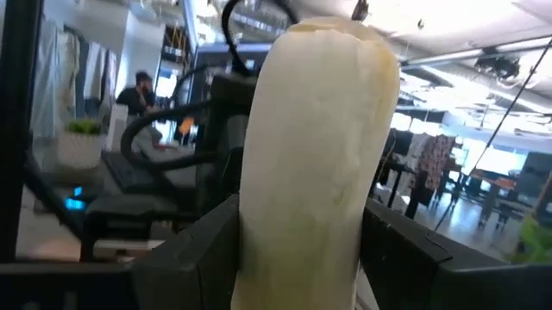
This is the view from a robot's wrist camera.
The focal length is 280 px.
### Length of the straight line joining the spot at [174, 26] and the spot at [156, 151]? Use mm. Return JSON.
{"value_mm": 4167}

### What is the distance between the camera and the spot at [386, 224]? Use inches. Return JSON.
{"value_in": 3.1}

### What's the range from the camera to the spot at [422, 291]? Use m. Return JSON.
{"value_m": 0.065}

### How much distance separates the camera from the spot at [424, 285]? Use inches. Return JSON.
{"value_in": 2.5}

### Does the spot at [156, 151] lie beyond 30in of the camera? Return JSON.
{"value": true}

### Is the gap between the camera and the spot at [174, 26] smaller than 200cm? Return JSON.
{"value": false}

